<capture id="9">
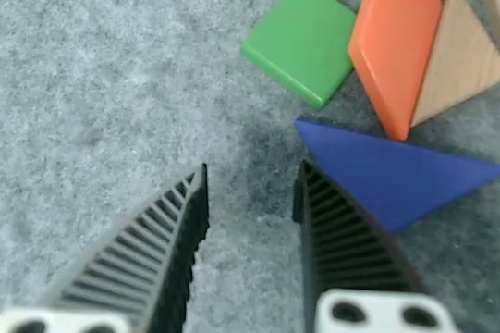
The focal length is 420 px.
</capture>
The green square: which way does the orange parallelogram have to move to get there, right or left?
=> Left.
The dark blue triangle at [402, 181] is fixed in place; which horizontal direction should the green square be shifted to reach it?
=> Right.
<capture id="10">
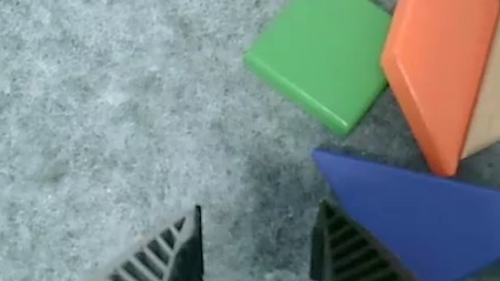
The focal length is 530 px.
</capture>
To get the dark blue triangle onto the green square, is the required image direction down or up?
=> Up.
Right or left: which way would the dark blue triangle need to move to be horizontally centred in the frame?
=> Left.
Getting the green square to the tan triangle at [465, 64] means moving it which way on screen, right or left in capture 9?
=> Right.
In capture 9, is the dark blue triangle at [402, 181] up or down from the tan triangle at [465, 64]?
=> Down.
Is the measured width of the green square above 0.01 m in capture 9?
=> Yes.
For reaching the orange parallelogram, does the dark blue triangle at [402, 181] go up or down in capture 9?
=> Up.
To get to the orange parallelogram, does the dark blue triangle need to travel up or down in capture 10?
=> Up.
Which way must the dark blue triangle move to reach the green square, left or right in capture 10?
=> Left.
